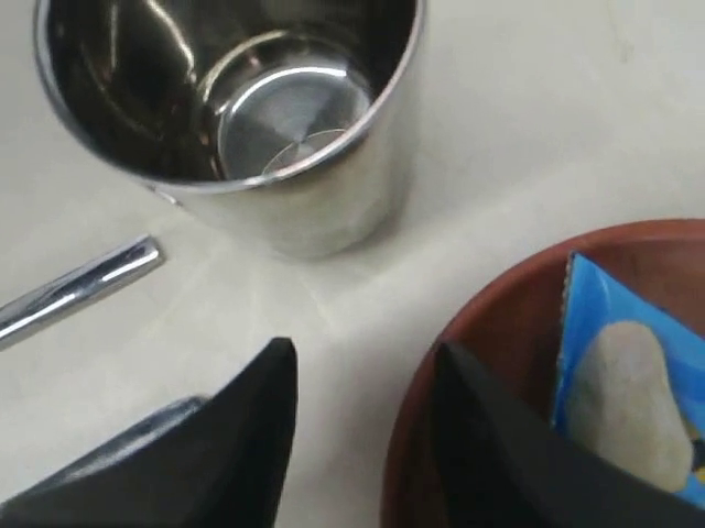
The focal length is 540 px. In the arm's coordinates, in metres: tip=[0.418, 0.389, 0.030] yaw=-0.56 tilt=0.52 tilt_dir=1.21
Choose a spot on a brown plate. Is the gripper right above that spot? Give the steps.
Brown plate: pixel (508, 323)
Spot straight below the gripper: (368, 377)
Error right in the image ~ 0.037 m
Error up in the image ~ 0.016 m
Image right, in the arm's axes = (cos(yaw), sin(yaw)) = (cos(-0.56), sin(-0.56)) = (0.847, -0.531)
Image up, in the arm's axes = (-sin(yaw), cos(yaw)) = (0.531, 0.847)
Move = error right * image right + error up * image up = 0.037 * (0.847, -0.531) + 0.016 * (0.531, 0.847) = (0.040, -0.006) m
Goal = tip + move = (0.418, 0.389) + (0.040, -0.006) = (0.458, 0.383) m
Distance to move = sqrt(0.040**2 + (-0.006)**2) = 0.040 m
Lined up (within 0.02 m)? 0.040 >= 0.02, so no
